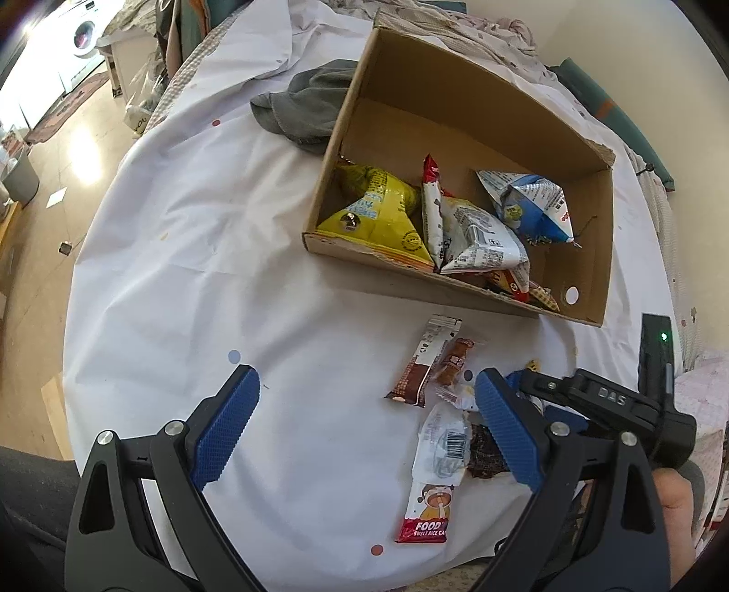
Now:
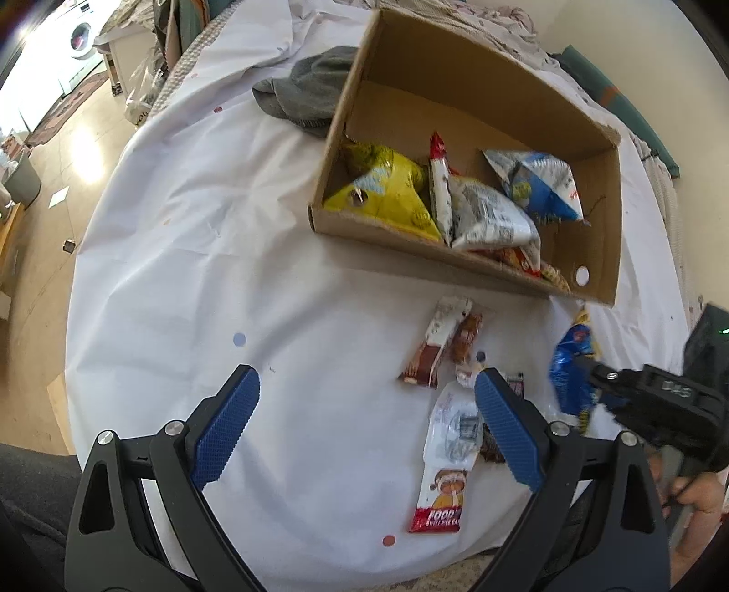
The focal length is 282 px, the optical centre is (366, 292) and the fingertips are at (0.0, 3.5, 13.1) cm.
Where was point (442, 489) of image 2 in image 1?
[429, 502]
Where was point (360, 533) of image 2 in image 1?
[351, 541]
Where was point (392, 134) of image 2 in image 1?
[387, 152]
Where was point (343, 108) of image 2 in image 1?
[338, 134]
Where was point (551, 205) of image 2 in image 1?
[543, 227]
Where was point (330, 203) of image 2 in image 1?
[323, 227]
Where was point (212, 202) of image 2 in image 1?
[209, 218]
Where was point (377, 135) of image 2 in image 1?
[372, 153]
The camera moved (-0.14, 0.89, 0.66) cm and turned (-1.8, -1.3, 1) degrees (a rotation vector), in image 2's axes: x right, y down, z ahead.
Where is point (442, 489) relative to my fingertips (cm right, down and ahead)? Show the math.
In image 1: (429, 502)
Lens distortion: too large to triangulate
Depth ≈ 16.3 cm
Right of the camera ≈ 5.6 cm
Down from the camera ≈ 14.5 cm
From the fingertips = (right, down, depth) − fingertips = (5.6, 14.5, 16.3) − (0.0, 3.5, 13.1) = (5.6, 11.0, 3.2) cm
If I closed now, would that point be between the fingertips? no
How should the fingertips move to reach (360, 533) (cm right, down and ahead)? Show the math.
In image 1: (351, 541)
Lens distortion: too large to triangulate
Depth ≈ 14.8 cm
Right of the camera ≈ -0.4 cm
Down from the camera ≈ 17.6 cm
From the fingertips = (right, down, depth) − fingertips = (-0.4, 17.6, 14.8) − (0.0, 3.5, 13.1) = (-0.4, 14.1, 1.7) cm
If I closed now, would that point be between the fingertips? no
